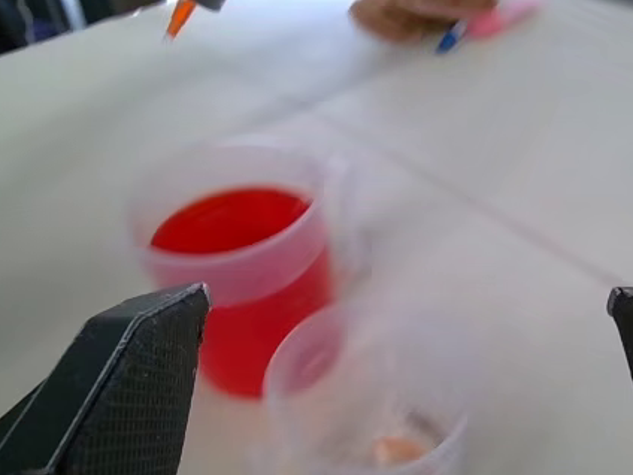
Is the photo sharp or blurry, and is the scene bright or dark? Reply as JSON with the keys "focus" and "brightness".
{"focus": "blurry", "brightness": "bright"}

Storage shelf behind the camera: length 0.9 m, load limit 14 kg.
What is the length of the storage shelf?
0.9 m

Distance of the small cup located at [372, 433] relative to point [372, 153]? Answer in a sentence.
Measured point to point, point [372, 153] and the small cup located at [372, 433] are 251 mm apart.

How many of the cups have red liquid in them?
Just one

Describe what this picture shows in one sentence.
Two translucent plastic cups, one holding red liquid and the other nearly empty with a small orange-brown thing in it, sit on a pale tabletop between dark gripper fingers, with some blurry colourful items at the far side.

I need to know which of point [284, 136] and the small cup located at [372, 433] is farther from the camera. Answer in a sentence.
Seen from the camera, of point [284, 136] and the small cup located at [372, 433] the further one is point [284, 136].

